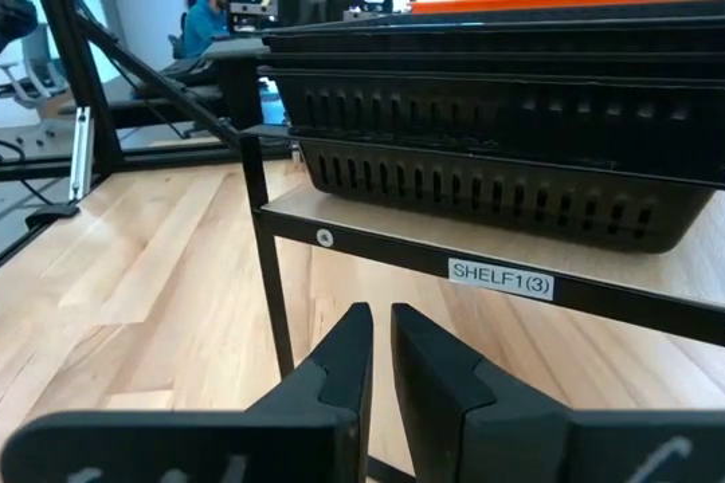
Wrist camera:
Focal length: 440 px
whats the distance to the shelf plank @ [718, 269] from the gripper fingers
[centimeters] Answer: approximately 10.4 cm
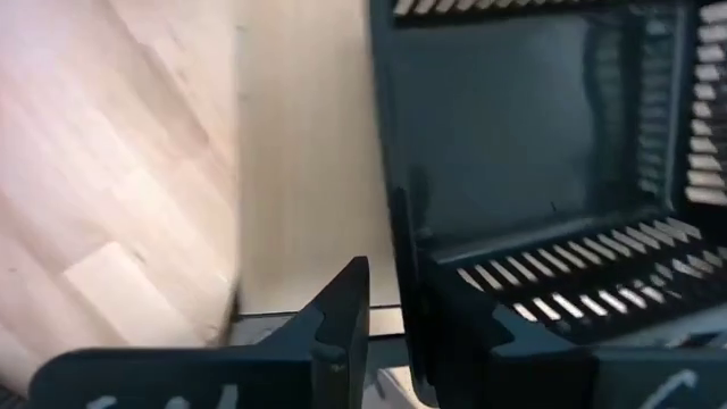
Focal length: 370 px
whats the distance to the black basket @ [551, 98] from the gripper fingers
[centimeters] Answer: approximately 17.6 cm
